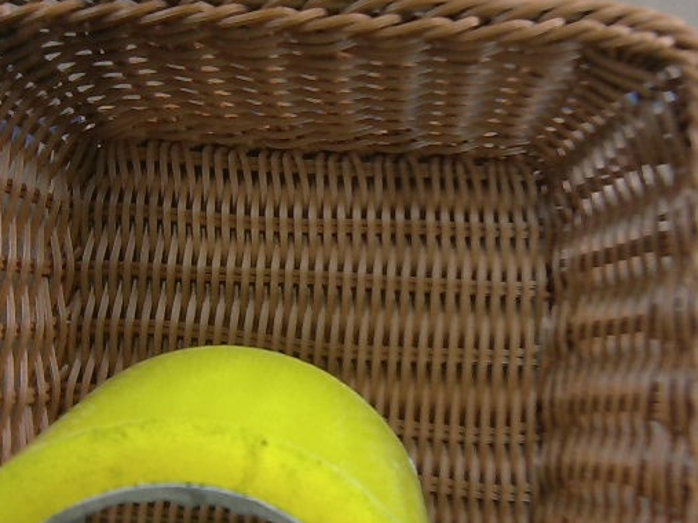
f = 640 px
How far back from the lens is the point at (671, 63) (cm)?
17.3

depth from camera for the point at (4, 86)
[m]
0.207

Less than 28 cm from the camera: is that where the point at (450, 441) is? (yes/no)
Yes

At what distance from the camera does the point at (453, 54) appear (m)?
0.188

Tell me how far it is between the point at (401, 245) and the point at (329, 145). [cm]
4.4

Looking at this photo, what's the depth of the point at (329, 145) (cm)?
23.0

